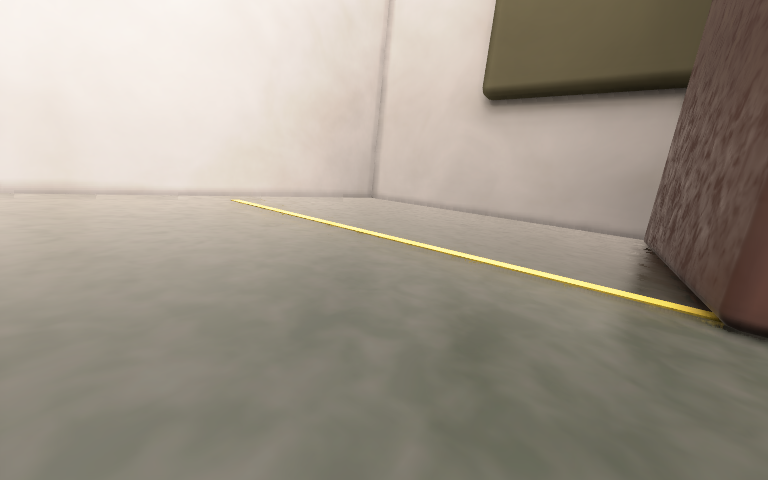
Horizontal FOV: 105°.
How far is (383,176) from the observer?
1.850 meters

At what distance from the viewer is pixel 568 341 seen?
0.925ft

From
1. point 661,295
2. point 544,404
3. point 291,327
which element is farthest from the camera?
point 661,295

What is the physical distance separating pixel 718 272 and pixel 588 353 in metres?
0.283

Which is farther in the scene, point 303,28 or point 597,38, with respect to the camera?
point 303,28

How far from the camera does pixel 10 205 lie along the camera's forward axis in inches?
24.29

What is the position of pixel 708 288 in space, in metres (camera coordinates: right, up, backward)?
(0.440, -0.066, -0.401)

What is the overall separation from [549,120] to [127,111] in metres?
1.561

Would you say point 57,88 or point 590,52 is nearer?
point 57,88

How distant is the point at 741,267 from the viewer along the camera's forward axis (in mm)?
337

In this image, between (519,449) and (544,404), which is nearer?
(519,449)

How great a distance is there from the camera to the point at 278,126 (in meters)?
1.306

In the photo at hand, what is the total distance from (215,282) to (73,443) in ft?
0.682

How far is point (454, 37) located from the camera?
4.919ft

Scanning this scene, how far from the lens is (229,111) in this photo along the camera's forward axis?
113.2 cm

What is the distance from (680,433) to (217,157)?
52.22 inches

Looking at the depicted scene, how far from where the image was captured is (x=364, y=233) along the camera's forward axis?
69.9 cm

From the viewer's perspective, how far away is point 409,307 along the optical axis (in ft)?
1.054

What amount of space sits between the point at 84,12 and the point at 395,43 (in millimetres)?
1361

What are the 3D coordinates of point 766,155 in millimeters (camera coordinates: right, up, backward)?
(434, 96, -336)

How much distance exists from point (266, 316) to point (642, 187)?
142.7cm

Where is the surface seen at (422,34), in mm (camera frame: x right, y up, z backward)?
(208, 1110, -1599)

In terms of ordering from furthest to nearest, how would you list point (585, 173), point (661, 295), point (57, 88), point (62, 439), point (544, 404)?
point (585, 173)
point (57, 88)
point (661, 295)
point (544, 404)
point (62, 439)
